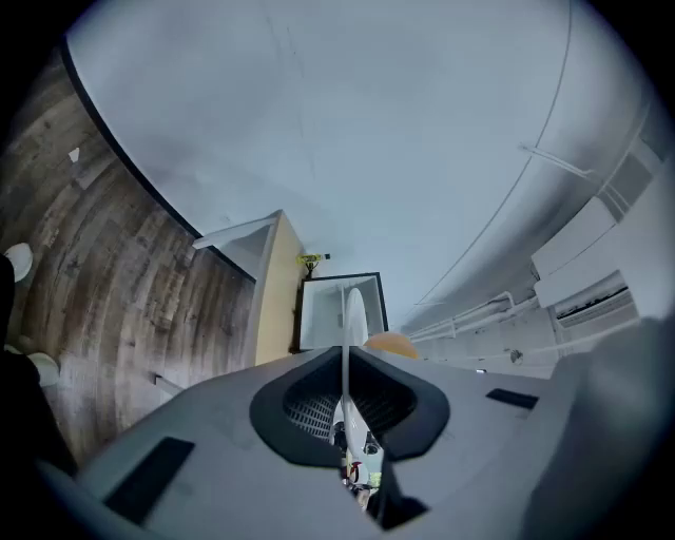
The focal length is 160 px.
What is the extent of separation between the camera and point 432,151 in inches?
20.37

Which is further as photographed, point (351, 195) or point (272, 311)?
point (351, 195)

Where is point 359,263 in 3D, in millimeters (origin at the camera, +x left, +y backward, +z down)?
(-154, -1282, -50)

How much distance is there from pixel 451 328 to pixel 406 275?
68.81 inches

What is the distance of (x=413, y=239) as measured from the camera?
103.6 cm

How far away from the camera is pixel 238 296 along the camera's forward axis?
1.299 metres

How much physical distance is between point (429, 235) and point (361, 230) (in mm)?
487

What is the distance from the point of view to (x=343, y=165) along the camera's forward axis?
0.594 m

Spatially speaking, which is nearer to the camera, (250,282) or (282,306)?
(282,306)

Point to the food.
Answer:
(392,343)

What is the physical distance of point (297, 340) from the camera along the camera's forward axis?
0.726m

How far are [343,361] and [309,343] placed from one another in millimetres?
749

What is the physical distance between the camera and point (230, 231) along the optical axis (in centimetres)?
85.5

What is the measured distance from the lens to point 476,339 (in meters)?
2.528

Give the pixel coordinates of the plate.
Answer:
(351, 323)

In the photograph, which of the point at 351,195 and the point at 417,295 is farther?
the point at 417,295

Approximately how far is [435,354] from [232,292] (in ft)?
16.156

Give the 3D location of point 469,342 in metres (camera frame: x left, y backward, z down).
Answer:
(-2.809, -2.709, 1.585)

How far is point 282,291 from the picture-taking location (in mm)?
697
